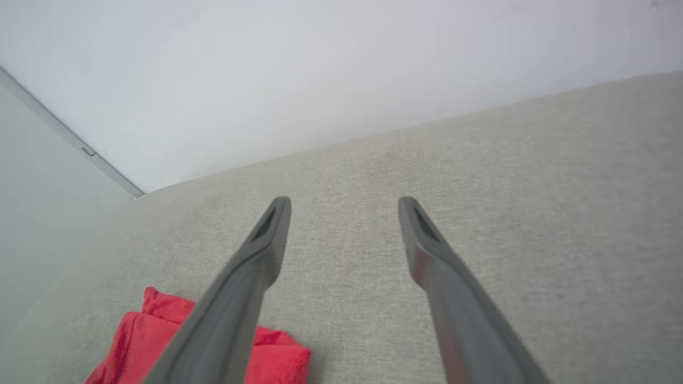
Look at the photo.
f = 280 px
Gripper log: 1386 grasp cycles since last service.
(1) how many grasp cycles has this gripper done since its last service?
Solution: 1386 cycles
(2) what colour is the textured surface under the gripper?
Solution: The surface is grey.
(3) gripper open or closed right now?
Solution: It's open, with a clear gap between the two fingers.
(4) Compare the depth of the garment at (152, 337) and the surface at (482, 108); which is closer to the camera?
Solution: the garment at (152, 337)
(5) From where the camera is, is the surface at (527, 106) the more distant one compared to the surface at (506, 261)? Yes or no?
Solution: yes
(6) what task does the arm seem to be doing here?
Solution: Looks like it's handling or about to pick up a crumpled red cloth.
